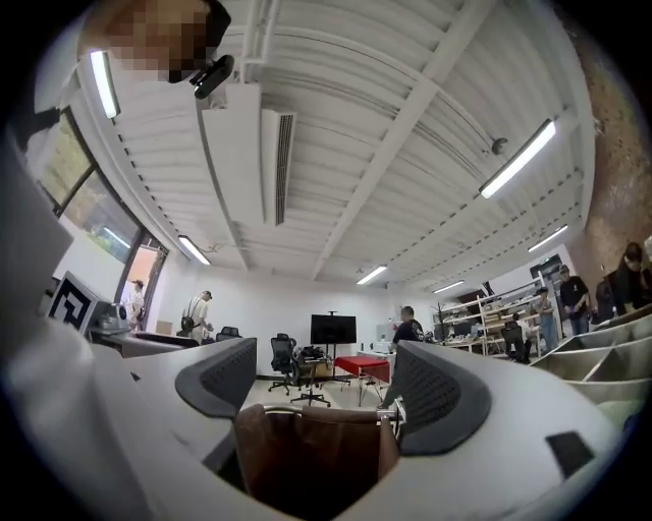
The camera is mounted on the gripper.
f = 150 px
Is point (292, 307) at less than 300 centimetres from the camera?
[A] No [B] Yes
[A] No
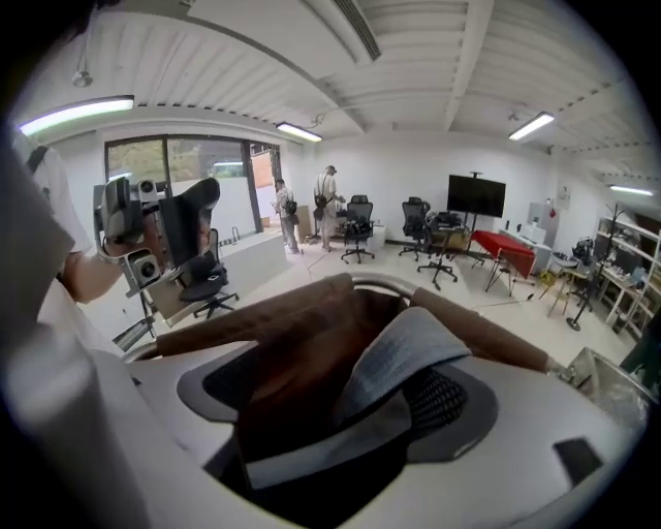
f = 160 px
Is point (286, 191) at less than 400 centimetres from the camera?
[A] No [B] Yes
[B] Yes
